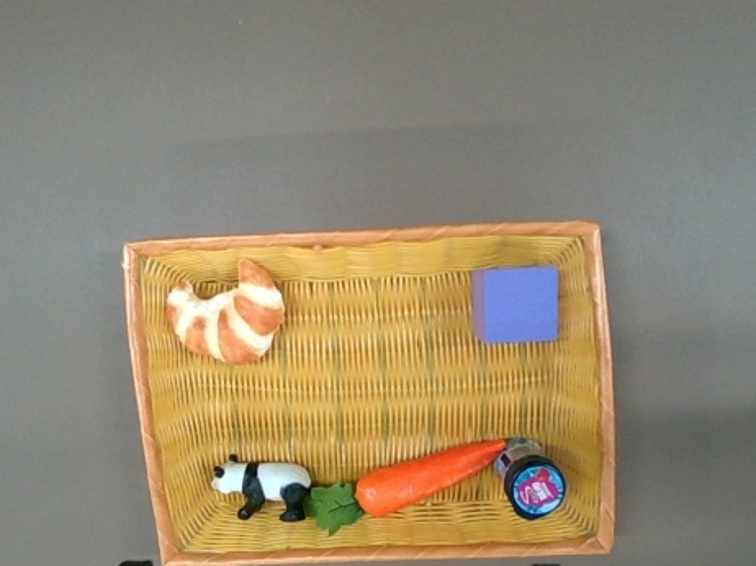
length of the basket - 39.6 cm
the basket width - 27.8 cm
